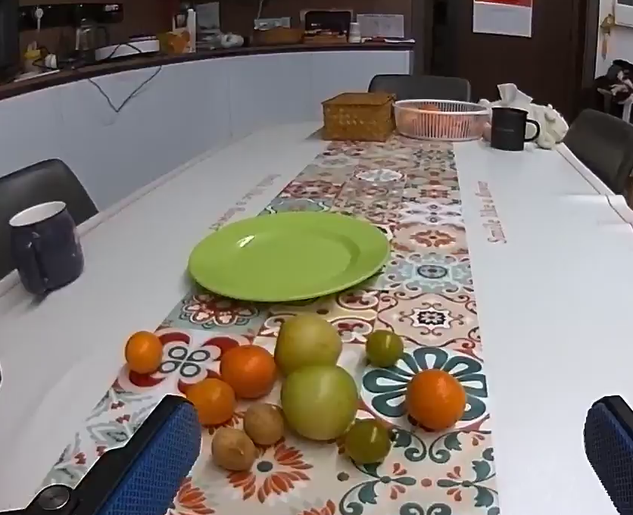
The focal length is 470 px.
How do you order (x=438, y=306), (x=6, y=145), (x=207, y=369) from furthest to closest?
(x=6, y=145) → (x=438, y=306) → (x=207, y=369)

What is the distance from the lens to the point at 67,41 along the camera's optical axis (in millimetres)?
1550

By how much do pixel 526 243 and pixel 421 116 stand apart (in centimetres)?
64.8

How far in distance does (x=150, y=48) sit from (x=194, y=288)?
4.513 ft

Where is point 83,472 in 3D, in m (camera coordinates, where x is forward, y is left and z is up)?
(0.263, 0.163, -0.141)

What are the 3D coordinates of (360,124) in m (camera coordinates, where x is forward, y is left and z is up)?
(1.102, -0.102, 0.323)

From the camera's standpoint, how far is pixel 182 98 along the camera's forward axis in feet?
5.894

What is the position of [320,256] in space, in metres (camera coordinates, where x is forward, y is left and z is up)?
(0.524, -0.005, 0.001)

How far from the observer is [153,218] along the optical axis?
2.272 ft

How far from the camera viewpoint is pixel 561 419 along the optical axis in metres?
0.278

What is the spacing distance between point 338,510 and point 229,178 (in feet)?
2.363

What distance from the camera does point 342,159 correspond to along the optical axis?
0.957 m

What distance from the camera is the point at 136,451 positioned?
8.8 centimetres

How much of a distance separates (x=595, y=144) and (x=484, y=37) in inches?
65.46

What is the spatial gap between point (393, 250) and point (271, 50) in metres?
1.896

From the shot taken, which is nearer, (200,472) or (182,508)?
(182,508)

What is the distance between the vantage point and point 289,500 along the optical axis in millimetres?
246

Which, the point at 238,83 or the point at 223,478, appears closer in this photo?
the point at 223,478

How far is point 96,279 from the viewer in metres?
0.519

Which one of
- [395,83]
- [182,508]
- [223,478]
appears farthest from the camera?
[395,83]

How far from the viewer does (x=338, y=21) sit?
7.121 feet

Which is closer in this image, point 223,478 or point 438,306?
point 223,478

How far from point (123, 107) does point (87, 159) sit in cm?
25.0
